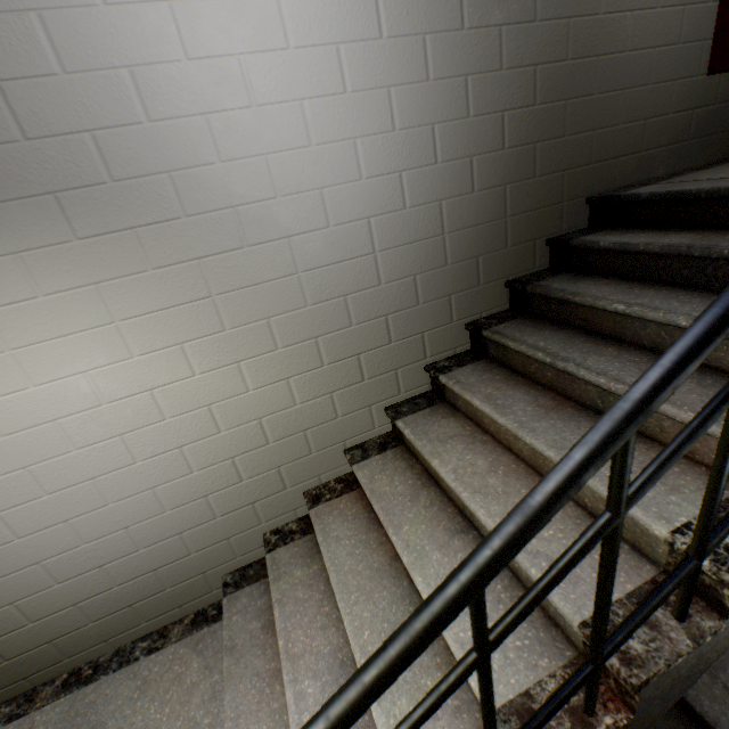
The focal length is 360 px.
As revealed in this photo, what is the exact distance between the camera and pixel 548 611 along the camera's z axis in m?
1.19

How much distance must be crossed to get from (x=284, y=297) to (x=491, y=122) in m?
1.35

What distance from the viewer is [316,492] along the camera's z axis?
215cm

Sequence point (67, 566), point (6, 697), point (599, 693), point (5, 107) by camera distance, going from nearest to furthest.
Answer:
1. point (599, 693)
2. point (5, 107)
3. point (67, 566)
4. point (6, 697)

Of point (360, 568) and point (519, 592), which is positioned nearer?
point (519, 592)

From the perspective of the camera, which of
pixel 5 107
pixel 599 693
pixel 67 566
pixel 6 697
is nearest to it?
pixel 599 693

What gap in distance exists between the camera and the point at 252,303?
1.71m

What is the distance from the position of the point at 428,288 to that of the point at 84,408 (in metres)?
1.75

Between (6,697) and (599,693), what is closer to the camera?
(599,693)

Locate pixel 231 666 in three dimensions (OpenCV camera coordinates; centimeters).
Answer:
(-63, 143, 172)

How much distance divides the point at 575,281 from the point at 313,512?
1876mm

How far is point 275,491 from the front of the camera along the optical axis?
2105mm

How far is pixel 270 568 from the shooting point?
1.95 metres

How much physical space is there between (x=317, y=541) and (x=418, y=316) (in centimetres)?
139

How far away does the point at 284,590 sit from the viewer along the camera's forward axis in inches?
71.9

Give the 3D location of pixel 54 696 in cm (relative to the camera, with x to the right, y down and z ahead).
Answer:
(-164, 175, 192)

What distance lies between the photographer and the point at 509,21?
168 cm

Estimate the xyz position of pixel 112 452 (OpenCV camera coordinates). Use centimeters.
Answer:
(-118, 41, 171)

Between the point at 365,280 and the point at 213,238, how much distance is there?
724mm

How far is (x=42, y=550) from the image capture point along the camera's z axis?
5.75 feet

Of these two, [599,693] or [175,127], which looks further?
[175,127]

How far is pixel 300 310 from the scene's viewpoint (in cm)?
180

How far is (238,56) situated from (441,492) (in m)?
2.00
